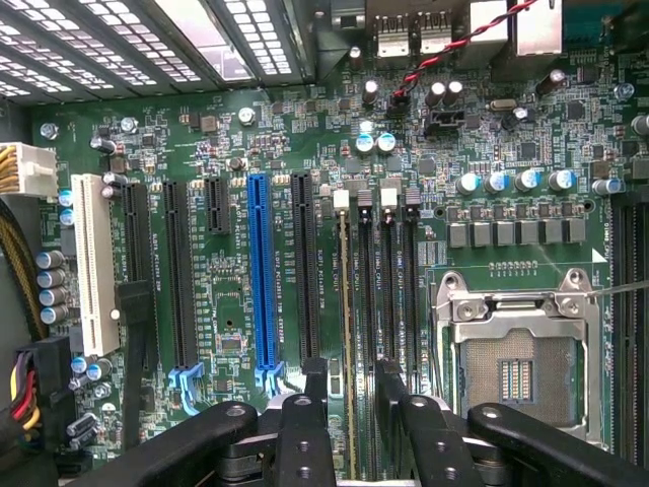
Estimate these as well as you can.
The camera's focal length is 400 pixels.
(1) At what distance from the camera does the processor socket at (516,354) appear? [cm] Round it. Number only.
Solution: 19
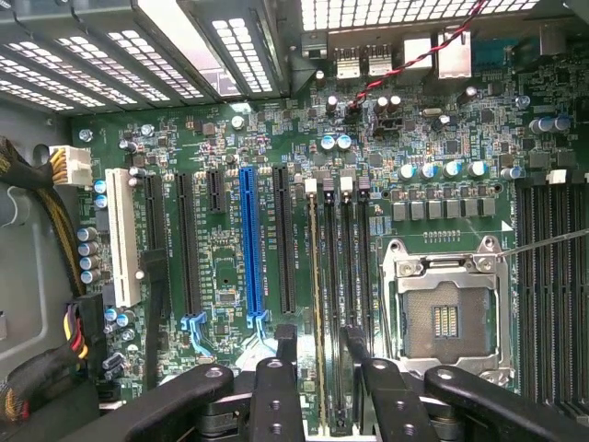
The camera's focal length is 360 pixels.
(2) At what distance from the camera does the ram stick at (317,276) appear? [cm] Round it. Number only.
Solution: 23
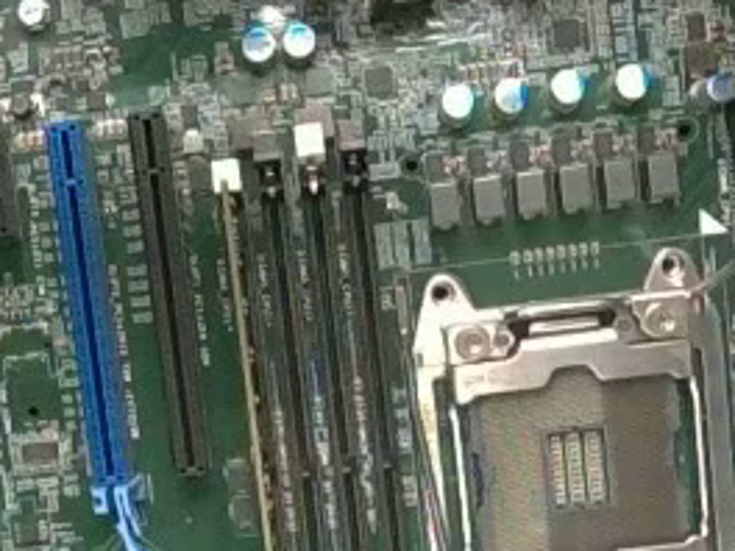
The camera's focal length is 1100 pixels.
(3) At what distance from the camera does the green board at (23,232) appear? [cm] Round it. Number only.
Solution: 28
